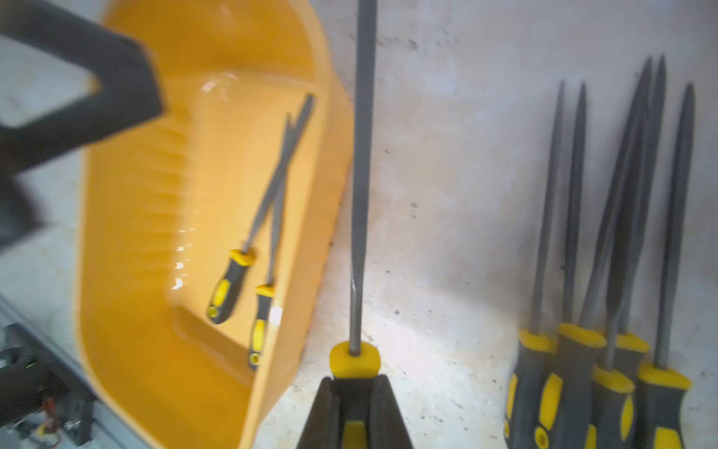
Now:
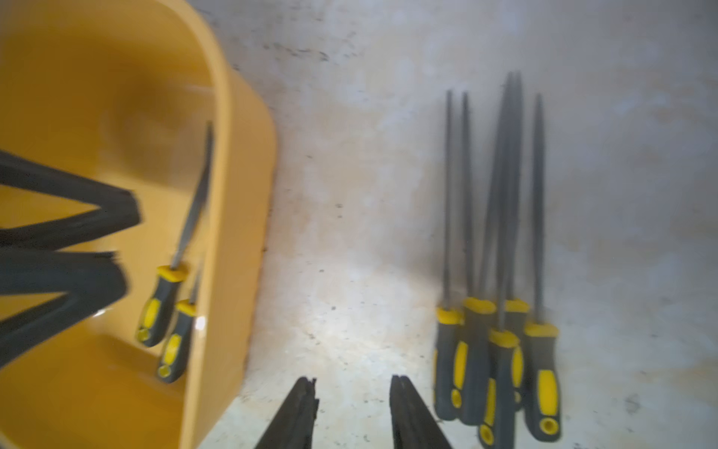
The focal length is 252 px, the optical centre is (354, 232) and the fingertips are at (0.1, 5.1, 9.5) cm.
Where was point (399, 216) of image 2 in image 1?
[483, 221]
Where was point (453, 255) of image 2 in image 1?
[548, 272]
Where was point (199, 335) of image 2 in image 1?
[274, 322]
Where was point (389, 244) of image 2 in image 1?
[467, 252]
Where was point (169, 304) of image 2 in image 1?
[237, 286]
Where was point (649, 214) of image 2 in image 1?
out of view
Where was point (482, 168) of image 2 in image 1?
[597, 173]
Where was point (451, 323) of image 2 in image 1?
[540, 350]
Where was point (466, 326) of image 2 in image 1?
[559, 357]
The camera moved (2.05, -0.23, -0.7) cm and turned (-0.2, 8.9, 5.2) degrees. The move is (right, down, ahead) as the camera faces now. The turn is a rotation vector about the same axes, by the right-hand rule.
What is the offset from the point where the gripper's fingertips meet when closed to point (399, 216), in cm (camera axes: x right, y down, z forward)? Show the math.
In image 1: (483, 221)
Lens distortion: small
With the camera's turn undone = (483, 221) rotated by (0.2, -8.9, -5.2) degrees = (436, 212)
Disparity in x = 436 − 399 = 37 px
Pixels from centre = 436 − 354 = 82 px
Depth = (focal length × move right − pixels from centre × move ahead) ÷ disparity = (252 × 2.05 − 82 × (-0.7)) ÷ 37 = (516.6 − (-57.4)) ÷ 37 = 574 ÷ 37 = 15.5 cm
Right of the camera = (x − centre x) × depth ÷ focal length = (399 − 354) × 15.5 ÷ 252 = 2.8 cm
Down from the camera = (y − centre y) × depth ÷ focal length = (216 − 232) × 15.5 ÷ 252 = -1.0 cm
From the fingertips = (right, down, depth) − fingertips = (2.8, -1.0, 15.5) − (0.1, 5.1, 9.5) = (2.7, -6.1, 6.0) cm
Between the fingers? no
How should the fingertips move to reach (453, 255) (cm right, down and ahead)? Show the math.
In image 1: (548, 272)
Lens distortion: small
With the camera's turn undone = (548, 272) rotated by (0.2, -8.9, -5.2) degrees = (494, 253)
Disparity in x = 494 − 453 = 41 px
Pixels from centre = 494 − 354 = 140 px
Depth = (focal length × move right − pixels from centre × move ahead) ÷ disparity = (252 × 2.05 − 140 × (-0.7)) ÷ 41 = (516.6 − (-98)) ÷ 41 = 614.6 ÷ 41 = 15.0 cm
Right of the camera = (x − centre x) × depth ÷ focal length = (453 − 354) × 15.0 ÷ 252 = 5.9 cm
Down from the camera = (y − centre y) × depth ÷ focal length = (255 − 232) × 15.0 ÷ 252 = 1.4 cm
From the fingertips = (right, down, depth) − fingertips = (5.9, 1.4, 15.0) − (0.1, 5.1, 9.5) = (5.8, -3.7, 5.5) cm
Between the fingers? no
